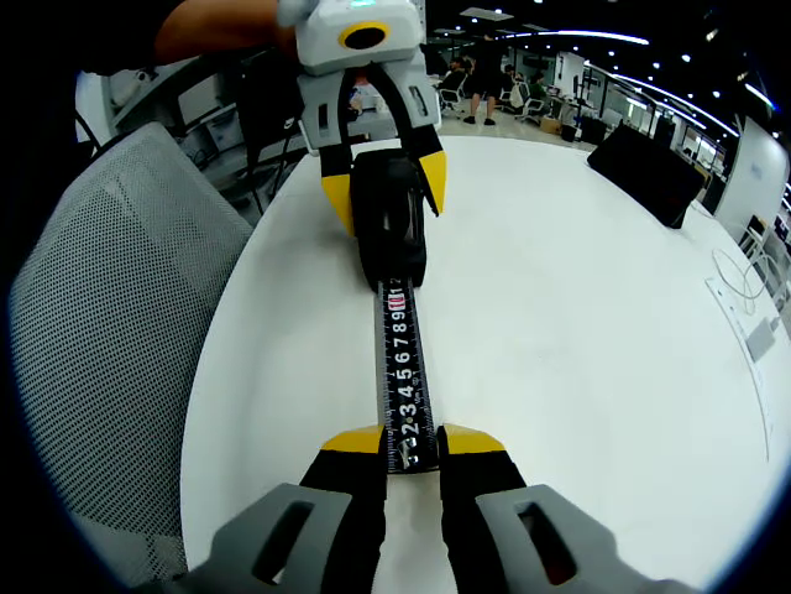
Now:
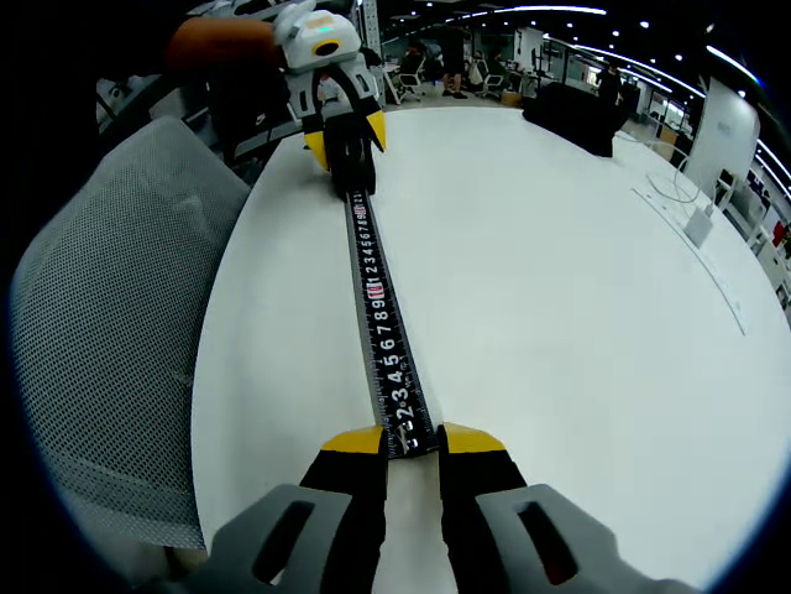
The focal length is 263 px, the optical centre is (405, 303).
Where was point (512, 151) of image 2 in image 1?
[588, 220]
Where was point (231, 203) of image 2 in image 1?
[225, 250]
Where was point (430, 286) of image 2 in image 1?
hidden
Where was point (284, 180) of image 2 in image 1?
[294, 225]
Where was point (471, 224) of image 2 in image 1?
[550, 373]
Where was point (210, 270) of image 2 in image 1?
[191, 351]
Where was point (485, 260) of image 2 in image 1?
[560, 445]
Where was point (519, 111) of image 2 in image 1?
[583, 155]
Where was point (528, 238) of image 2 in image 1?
[613, 396]
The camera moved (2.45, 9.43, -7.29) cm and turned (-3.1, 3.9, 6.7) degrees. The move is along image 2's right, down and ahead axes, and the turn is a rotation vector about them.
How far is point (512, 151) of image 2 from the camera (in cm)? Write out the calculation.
Same point in image 1: (588, 220)
Lens distortion: too large to triangulate
Depth by eye: about 32.6 cm
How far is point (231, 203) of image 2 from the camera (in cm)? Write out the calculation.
Same point in image 1: (225, 250)
Lens distortion: too large to triangulate
Depth by eye: about 29.2 cm
